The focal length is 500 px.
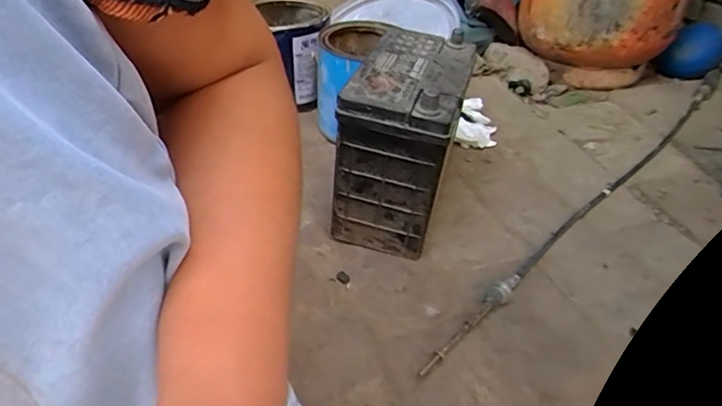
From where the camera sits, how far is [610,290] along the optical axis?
606mm

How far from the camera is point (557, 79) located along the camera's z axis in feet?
3.28

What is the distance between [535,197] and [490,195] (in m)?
0.07

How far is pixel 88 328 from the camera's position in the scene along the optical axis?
0.17 meters

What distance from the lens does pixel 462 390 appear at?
1.624 ft

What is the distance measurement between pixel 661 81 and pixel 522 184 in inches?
19.12

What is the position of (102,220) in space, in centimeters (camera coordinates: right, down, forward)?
(-8.1, 0.5, 15.7)

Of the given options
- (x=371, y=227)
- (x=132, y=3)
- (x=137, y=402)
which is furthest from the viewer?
(x=371, y=227)

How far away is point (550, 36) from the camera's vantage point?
3.101 feet

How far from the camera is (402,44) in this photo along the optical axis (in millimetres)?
653

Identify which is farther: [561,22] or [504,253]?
[561,22]

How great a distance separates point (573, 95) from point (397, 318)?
66.3cm

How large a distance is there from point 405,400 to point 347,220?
22.8 centimetres

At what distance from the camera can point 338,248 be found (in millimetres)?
648

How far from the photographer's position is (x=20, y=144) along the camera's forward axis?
134mm

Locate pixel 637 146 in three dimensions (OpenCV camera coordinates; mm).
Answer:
(467, -95, 836)

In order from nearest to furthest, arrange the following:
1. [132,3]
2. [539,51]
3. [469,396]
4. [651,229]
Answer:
[132,3] → [469,396] → [651,229] → [539,51]

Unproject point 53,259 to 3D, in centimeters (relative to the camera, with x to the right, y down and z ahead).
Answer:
(-9.4, 1.7, 15.3)

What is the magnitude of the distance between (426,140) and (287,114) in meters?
0.28

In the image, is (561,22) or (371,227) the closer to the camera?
(371,227)

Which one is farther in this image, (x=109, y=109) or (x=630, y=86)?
(x=630, y=86)

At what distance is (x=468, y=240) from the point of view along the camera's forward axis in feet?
2.16

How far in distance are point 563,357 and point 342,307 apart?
24.6 centimetres
